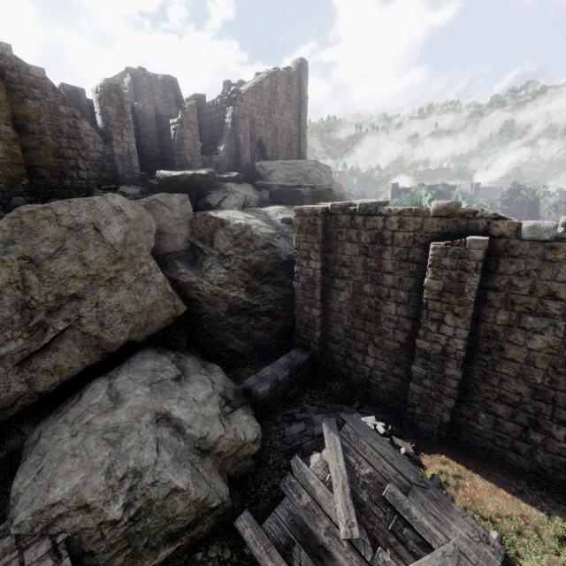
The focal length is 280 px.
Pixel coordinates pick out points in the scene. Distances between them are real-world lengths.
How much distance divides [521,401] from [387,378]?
379cm

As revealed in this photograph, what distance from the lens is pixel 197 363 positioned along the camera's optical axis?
11484 mm

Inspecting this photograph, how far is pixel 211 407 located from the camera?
28.5ft

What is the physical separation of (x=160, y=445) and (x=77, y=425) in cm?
290

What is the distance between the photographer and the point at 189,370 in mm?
10828

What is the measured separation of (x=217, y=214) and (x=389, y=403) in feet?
36.2

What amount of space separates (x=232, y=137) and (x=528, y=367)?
22781mm

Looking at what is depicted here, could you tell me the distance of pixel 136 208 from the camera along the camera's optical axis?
12203mm

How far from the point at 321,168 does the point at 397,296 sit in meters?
18.6

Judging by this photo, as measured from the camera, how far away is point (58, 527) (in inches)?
220

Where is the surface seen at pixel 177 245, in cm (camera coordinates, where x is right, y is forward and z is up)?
(-500, 1339, 178)

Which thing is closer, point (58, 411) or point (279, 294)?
point (58, 411)

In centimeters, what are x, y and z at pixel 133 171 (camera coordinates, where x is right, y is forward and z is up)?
(-866, 1634, 646)

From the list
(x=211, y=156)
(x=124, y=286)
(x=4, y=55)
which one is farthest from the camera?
(x=211, y=156)

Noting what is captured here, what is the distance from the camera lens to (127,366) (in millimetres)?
10227

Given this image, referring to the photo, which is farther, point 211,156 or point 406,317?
point 211,156

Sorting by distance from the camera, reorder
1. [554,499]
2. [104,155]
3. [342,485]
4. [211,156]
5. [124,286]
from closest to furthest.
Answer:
1. [342,485]
2. [554,499]
3. [124,286]
4. [104,155]
5. [211,156]

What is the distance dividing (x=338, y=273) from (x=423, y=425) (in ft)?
19.4

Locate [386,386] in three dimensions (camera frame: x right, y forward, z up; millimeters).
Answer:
(3868, 10625, -3901)

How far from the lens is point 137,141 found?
70.0 ft

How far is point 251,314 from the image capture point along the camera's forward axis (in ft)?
43.2

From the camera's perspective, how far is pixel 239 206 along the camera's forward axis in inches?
615

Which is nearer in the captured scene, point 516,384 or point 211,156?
point 516,384
